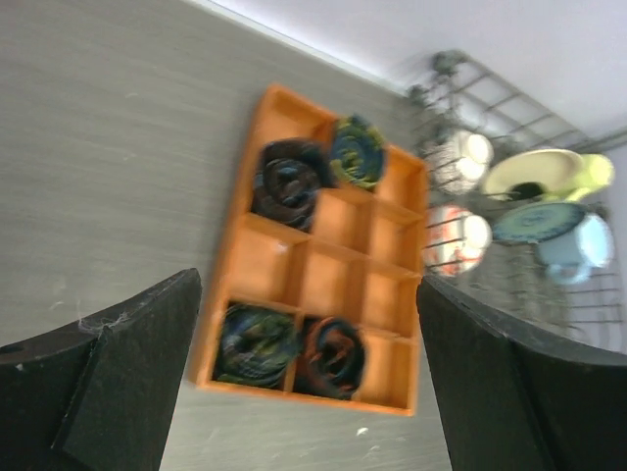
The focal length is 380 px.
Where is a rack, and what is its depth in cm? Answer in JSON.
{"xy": [464, 93], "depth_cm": 66.2}
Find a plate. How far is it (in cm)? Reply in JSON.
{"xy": [539, 221], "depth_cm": 63.7}
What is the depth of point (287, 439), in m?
0.416
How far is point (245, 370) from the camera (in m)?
0.359
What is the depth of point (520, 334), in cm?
8.8
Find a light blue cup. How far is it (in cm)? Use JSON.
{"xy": [584, 249], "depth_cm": 66.5}
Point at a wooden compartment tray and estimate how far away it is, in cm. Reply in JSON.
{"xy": [354, 270], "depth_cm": 49.5}
